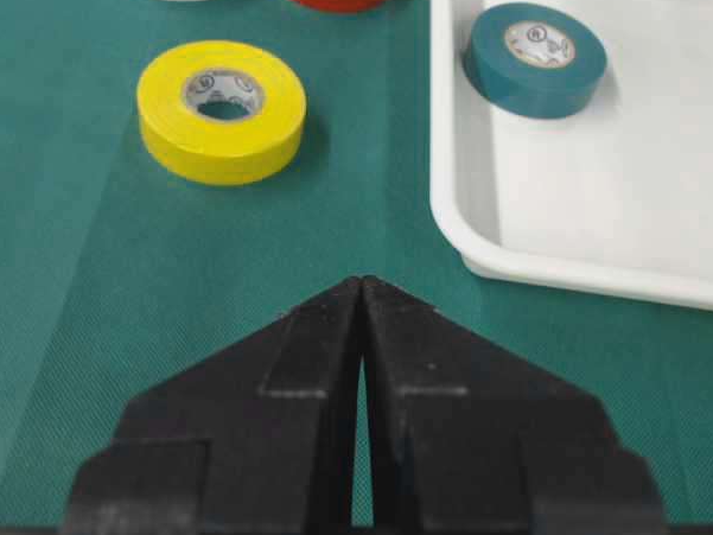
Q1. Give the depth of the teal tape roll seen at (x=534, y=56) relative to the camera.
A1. Around 38.7cm.

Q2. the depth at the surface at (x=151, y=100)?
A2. Approximately 32.7cm.

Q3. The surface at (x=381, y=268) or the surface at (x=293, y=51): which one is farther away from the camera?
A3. The surface at (x=293, y=51), I'd say.

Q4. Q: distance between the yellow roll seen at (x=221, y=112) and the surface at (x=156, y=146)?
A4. About 3.9cm, straight-line.

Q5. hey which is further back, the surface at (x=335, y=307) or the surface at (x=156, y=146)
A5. That's the surface at (x=156, y=146).

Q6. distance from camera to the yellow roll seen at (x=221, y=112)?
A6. Somewhere near 35.0cm.

